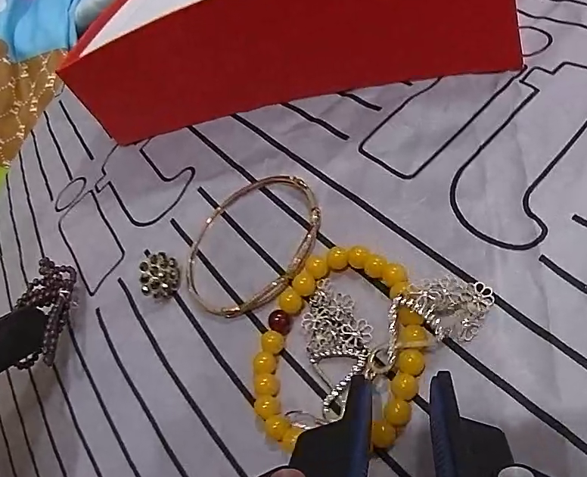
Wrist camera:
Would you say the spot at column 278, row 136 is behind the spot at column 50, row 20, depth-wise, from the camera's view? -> No.
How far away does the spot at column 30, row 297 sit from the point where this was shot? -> 19.6 cm.
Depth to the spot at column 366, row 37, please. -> 17.5 cm.
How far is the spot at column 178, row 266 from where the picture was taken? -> 19.4 cm.
